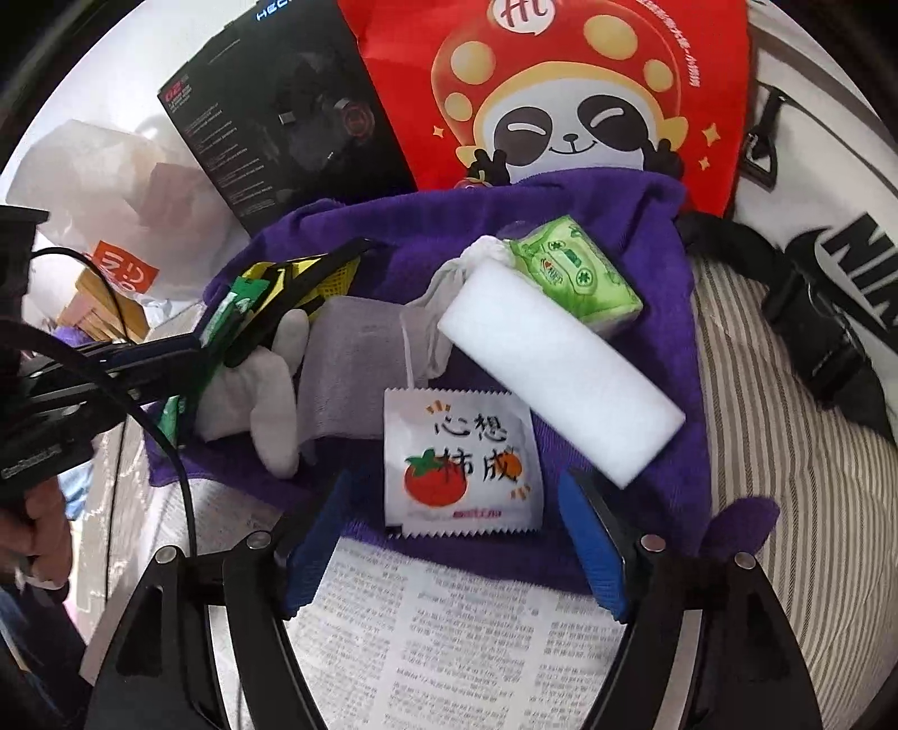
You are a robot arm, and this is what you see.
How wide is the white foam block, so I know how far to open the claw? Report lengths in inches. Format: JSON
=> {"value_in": 1.2}
